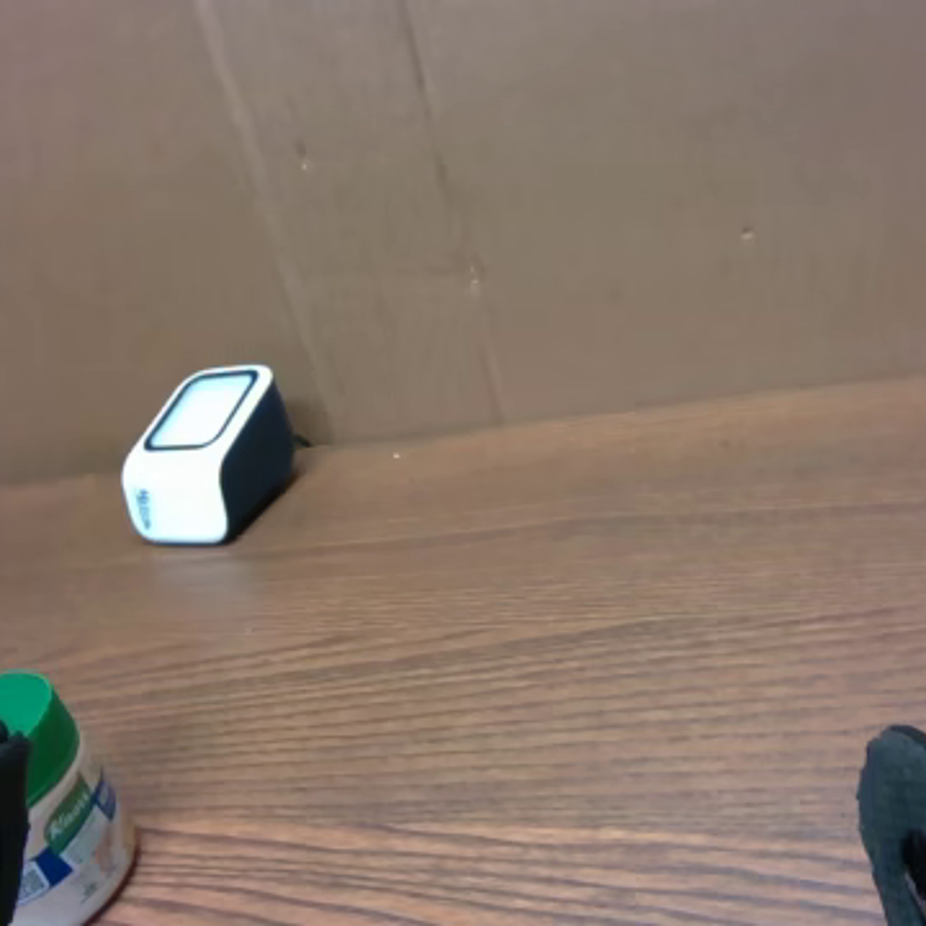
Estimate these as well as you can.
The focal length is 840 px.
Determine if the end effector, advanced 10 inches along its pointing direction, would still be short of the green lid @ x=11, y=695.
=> no
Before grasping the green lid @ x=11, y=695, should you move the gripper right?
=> no
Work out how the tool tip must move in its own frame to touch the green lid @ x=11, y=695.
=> 6.8 inches left, 5.6 inches down and 7.0 inches forward
